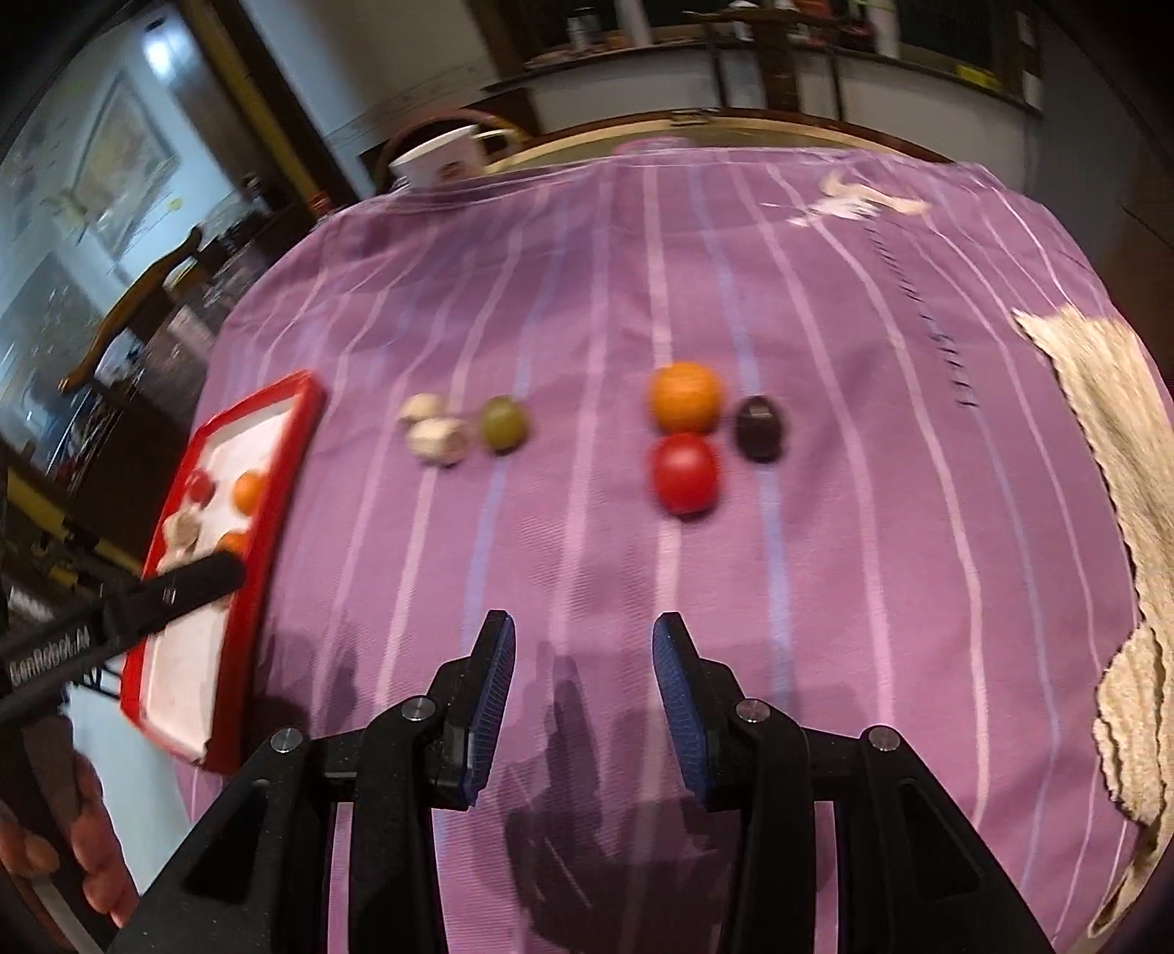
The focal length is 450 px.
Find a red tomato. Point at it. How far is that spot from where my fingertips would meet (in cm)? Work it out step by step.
Where the fingertips would meet: at (584, 629), depth: about 12.9 cm
Red tomato: at (682, 459), depth: about 17.0 cm
Ahead = object depth - fingertip depth = 17.0 - 12.9 = 4.1 cm
Right of the fingertips: about 3.8 cm
Down from the fingertips: about -5.4 cm
Distance = sqrt(ahead^2 + right^2 + down^2) = sqrt(4.1^2 + 3.8^2 + (-5.4)^2) = 7.8 cm
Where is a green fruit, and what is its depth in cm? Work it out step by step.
Position in the image: (503, 419)
Opposite edges: (481, 431), (526, 416)
Size in pixels = sqrt((526 - 481)^2 + (431 - 416)^2) = 47 px
Real size: about 2.4 cm
Distance = focal length * real size / size in pixels = 450 * 2.4 / 47 = 23.0 cm
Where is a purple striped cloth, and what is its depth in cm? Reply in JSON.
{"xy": [927, 571], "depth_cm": 14.0}
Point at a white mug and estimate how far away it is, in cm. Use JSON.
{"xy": [450, 157], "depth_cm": 36.1}
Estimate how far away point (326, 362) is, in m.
0.326
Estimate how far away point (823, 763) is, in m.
0.064
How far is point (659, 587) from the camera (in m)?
0.172
